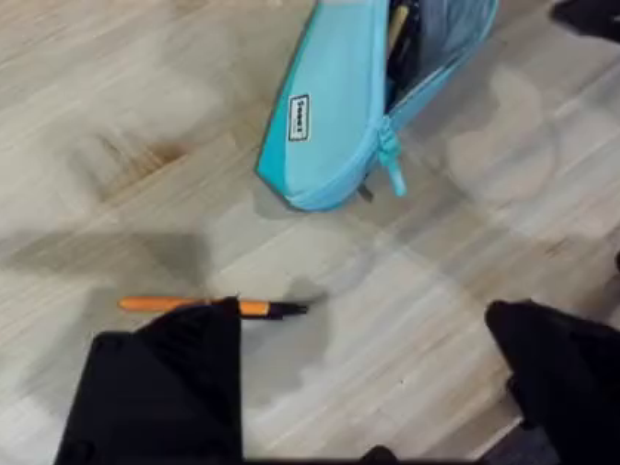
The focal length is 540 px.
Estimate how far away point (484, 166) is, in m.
0.49
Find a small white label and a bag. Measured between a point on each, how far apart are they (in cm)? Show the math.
Small white label: at (298, 128), depth: about 39.5 cm
Bag: at (330, 131), depth: about 37.6 cm
Offset in the image plane: about 2.2 cm
Depth offset = 39.5 - 37.6 = 1.9 cm
Total distance = sqrt(offset in the image plane^2 + depth offset^2) = sqrt(2.2^2 + 1.9^2) = 2.9 cm
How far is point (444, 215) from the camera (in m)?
0.48
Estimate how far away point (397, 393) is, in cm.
46.1
